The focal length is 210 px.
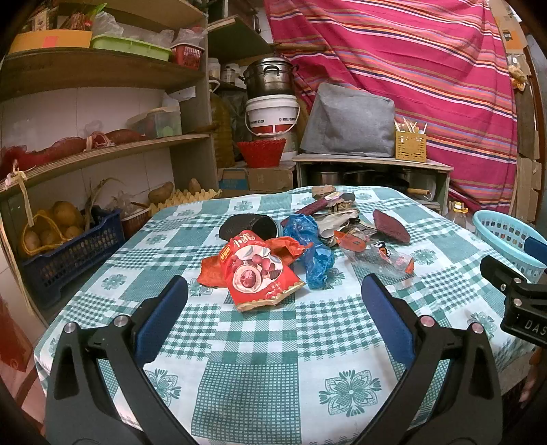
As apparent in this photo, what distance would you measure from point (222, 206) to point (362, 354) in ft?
1.56

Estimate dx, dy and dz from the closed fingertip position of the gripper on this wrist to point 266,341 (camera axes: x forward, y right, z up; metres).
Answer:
(0.041, -0.006, -0.079)

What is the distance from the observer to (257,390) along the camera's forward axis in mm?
123

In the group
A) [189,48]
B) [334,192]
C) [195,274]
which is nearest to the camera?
[195,274]

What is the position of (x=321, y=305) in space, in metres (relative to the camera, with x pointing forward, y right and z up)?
(0.210, 0.052, -0.094)

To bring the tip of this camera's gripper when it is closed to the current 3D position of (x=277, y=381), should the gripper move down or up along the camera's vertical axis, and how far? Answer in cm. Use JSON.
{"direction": "down", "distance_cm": 9.4}

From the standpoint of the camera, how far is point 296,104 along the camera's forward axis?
106.6cm

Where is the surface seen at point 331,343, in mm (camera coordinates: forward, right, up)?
(161, 52, -113)

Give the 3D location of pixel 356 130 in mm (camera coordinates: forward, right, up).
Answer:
(877, 387, 410)

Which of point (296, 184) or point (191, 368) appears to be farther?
point (296, 184)

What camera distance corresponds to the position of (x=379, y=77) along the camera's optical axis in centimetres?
91.8

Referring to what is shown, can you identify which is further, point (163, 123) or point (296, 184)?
point (296, 184)

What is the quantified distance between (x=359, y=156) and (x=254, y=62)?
75.8 cm

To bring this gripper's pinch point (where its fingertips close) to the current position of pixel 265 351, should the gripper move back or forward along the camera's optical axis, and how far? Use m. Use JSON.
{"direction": "forward", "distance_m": 0.030}

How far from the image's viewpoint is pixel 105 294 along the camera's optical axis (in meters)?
0.22

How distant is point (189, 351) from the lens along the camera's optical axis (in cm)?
15.8

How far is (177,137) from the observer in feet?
2.17

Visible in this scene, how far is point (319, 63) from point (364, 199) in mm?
1002

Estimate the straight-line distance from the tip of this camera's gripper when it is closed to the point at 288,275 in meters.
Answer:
0.11

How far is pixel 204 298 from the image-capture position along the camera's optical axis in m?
0.23

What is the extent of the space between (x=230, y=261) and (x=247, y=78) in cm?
111.6

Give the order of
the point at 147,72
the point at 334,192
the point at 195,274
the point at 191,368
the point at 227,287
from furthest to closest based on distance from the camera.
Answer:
the point at 147,72, the point at 334,192, the point at 195,274, the point at 227,287, the point at 191,368

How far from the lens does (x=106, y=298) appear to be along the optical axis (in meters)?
0.21

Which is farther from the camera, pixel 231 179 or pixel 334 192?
pixel 231 179

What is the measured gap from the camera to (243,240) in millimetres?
252

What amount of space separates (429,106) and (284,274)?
1.34 m

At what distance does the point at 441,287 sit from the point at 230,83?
54.38 inches
